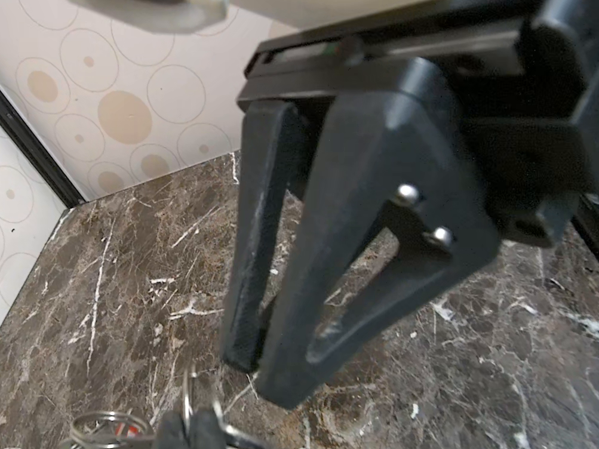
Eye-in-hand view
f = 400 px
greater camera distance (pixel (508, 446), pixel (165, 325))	pixel (165, 325)
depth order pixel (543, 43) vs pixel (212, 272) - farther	pixel (212, 272)
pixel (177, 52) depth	23.9 in
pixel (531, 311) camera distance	14.1 in
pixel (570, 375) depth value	12.8 in
